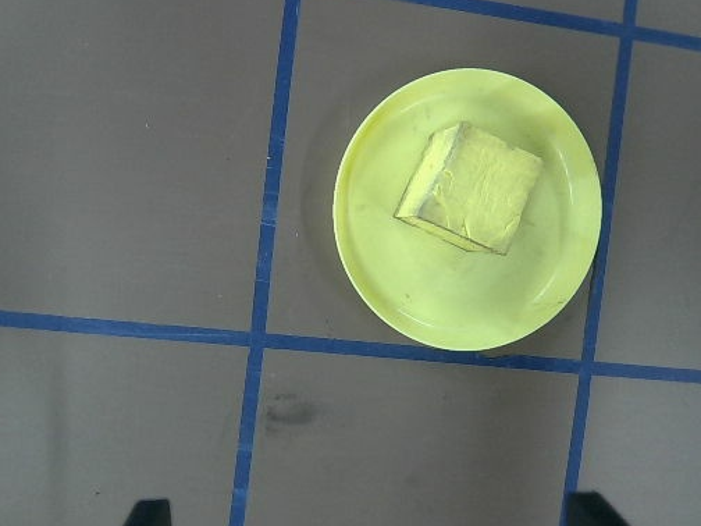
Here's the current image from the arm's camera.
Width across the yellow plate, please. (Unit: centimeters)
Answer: 18.3cm
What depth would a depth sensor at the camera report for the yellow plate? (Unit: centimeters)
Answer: 43.7cm
